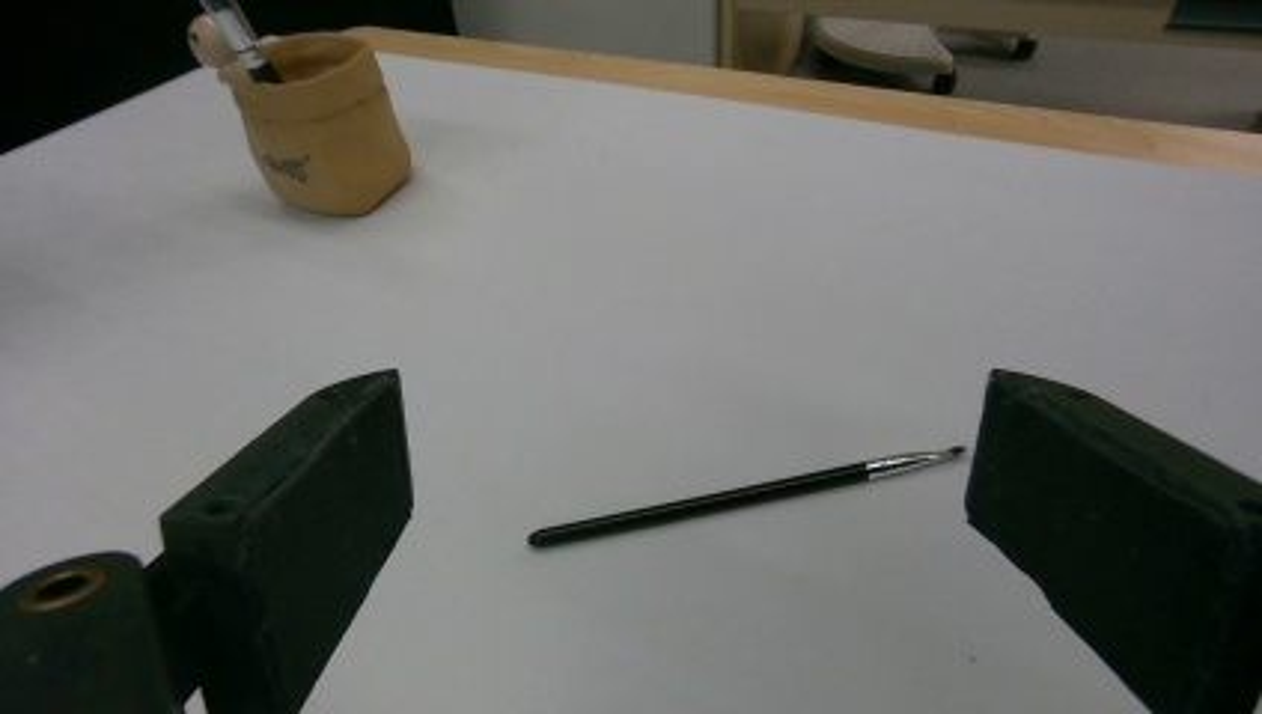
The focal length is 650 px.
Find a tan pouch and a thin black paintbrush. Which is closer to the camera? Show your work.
Tan pouch: at (331, 153), depth ≈ 33.6 cm
Thin black paintbrush: at (852, 474), depth ≈ 21.7 cm
Compare the depths: 21.7 < 33.6
Closer: thin black paintbrush
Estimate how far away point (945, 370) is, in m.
0.248
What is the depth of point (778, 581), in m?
0.195
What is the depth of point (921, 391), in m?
0.242
